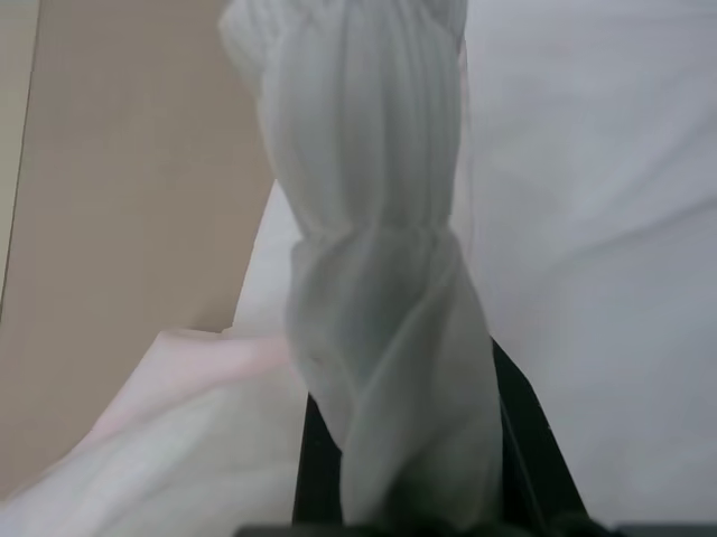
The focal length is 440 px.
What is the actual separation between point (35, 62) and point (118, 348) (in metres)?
0.227

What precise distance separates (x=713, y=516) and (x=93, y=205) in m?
0.273

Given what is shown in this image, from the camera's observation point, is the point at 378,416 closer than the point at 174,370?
Yes

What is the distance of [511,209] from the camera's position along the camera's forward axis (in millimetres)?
177

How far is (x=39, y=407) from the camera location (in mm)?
196

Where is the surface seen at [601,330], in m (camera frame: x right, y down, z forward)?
(0.087, 0.021, 0.155)

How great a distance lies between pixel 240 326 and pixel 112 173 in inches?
4.48

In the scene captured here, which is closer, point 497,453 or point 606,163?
point 497,453

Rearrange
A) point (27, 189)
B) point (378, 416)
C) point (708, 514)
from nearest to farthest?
point (378, 416), point (708, 514), point (27, 189)

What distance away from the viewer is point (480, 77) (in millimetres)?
198

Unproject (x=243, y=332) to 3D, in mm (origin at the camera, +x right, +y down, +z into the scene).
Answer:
(-45, 25, 180)

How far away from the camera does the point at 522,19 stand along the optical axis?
0.660 ft

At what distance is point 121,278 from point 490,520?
0.191 meters

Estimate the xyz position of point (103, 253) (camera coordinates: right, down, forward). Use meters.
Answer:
(-0.119, -0.008, 0.211)

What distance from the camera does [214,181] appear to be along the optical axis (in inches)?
8.29

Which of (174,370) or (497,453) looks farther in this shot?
(174,370)

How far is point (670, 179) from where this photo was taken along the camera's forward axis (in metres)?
0.166

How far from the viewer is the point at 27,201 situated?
0.239 meters

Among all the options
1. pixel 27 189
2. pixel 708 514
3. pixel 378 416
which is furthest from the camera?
pixel 27 189

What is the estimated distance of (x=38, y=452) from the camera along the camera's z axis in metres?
0.191

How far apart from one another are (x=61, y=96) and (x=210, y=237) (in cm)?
16.2

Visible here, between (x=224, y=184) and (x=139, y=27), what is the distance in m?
0.149

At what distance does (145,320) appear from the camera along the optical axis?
195 mm
